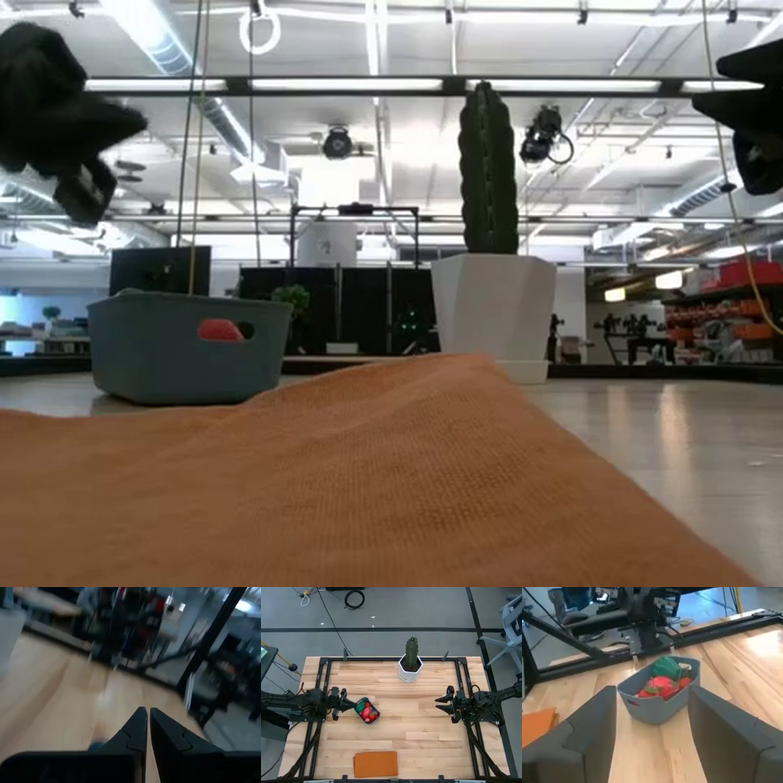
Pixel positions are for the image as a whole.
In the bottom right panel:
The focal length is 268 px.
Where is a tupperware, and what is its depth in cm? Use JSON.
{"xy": [659, 698], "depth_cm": 43.0}
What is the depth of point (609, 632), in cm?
117.8
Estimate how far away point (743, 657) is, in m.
0.606
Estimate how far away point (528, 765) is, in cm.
3.4
